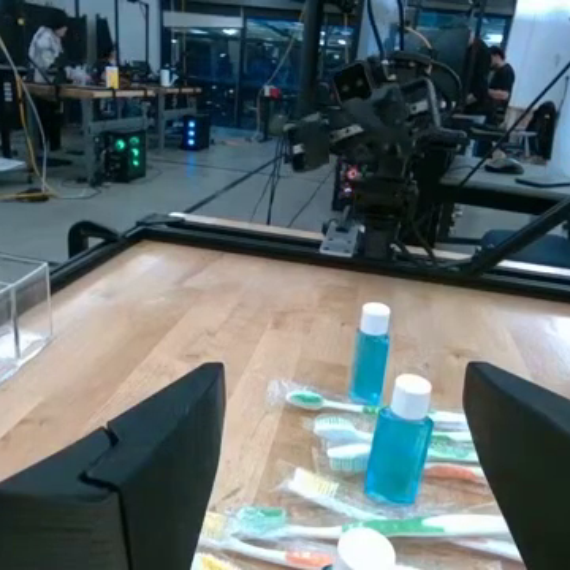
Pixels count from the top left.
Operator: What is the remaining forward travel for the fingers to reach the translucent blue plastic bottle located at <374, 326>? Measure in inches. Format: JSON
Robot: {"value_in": 11.1}
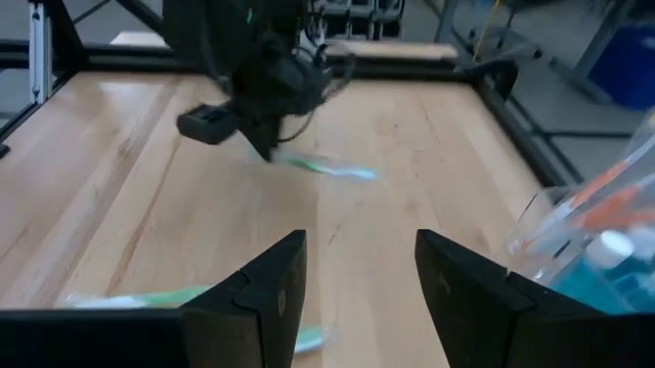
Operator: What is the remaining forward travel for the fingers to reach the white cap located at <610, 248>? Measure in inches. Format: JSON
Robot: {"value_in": 4.8}
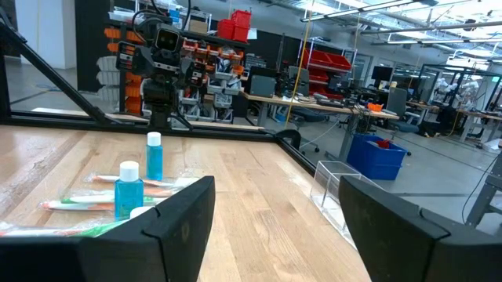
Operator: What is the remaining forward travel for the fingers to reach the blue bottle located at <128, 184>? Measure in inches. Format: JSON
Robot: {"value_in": 7.5}
